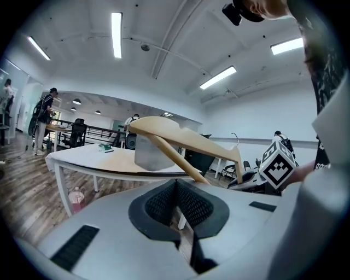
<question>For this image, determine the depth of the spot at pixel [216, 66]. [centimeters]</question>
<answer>around 207.3 cm</answer>
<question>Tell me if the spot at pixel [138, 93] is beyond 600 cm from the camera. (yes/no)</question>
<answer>no</answer>
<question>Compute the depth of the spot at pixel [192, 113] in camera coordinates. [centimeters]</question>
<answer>around 415.2 cm</answer>
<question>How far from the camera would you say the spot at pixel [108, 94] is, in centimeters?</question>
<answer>around 255.1 cm</answer>
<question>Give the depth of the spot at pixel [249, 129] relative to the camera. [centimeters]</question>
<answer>around 238.8 cm</answer>
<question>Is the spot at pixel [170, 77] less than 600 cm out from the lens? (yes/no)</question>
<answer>yes</answer>
